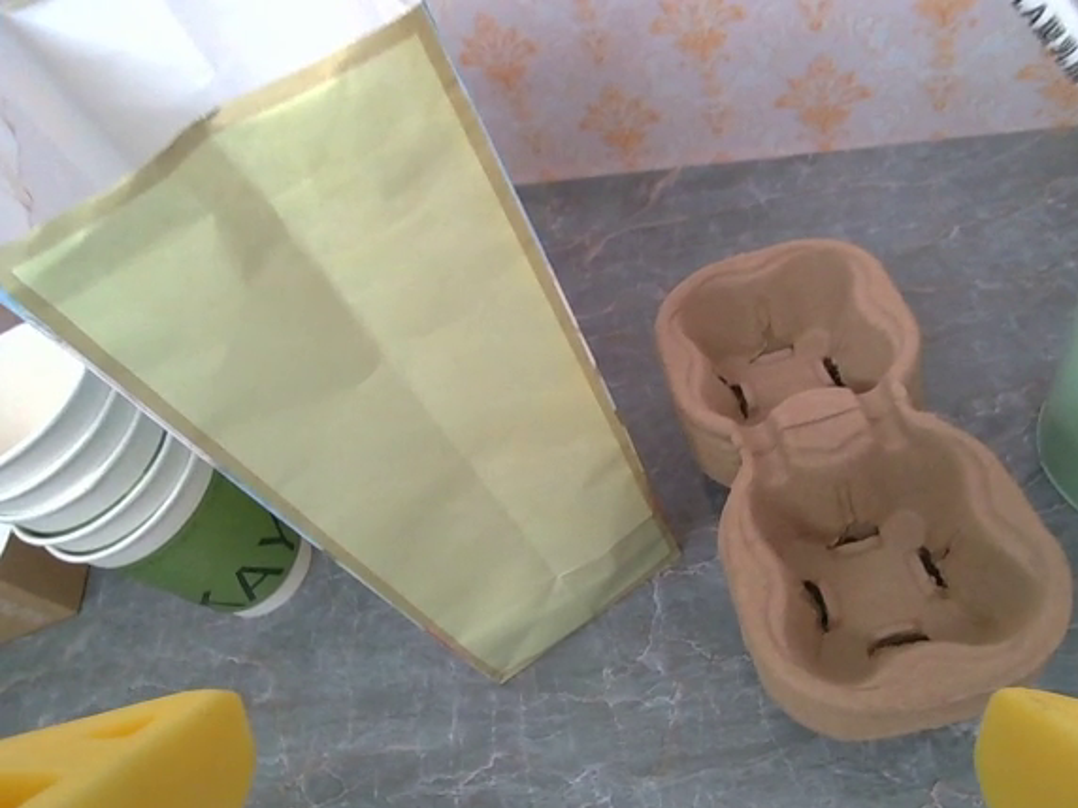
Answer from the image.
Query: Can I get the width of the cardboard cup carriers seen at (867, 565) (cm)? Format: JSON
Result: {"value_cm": 10}
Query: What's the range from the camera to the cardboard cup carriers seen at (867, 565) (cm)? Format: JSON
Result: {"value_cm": 29}
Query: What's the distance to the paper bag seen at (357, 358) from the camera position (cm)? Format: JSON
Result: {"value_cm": 20}
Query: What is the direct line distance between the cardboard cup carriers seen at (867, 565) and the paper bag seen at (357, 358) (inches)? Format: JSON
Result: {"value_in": 8}
